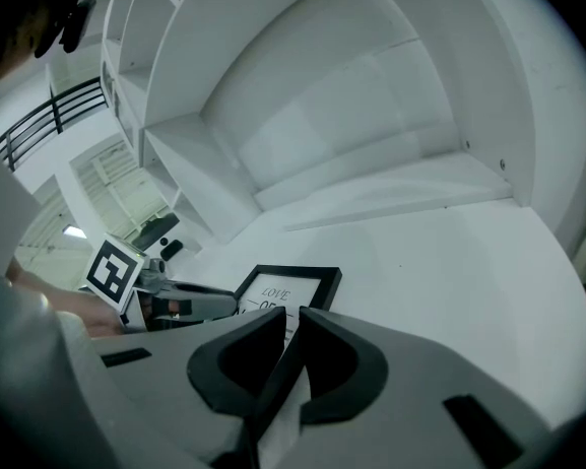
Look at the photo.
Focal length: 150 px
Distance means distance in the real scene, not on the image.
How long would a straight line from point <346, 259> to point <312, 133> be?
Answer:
Straight line: 37.4 centimetres.
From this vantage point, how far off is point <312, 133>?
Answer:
About 38.8 centimetres.
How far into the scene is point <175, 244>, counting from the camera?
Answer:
89.7 centimetres.
